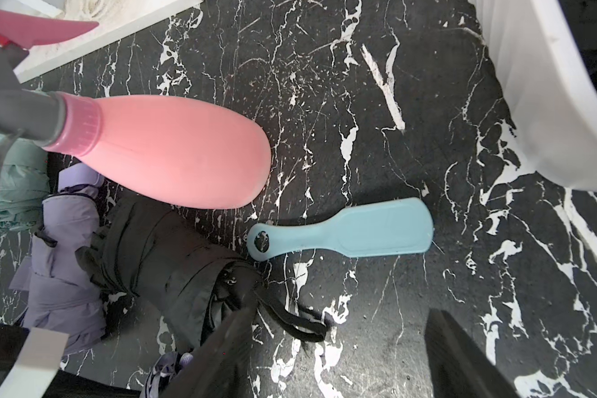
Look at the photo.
Q1. Point to the folded black umbrella, then give the depth in centimetres. Not visible? Then just say "unknown".
A1. (164,254), 24.3 cm

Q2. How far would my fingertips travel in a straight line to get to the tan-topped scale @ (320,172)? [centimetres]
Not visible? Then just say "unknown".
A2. unknown

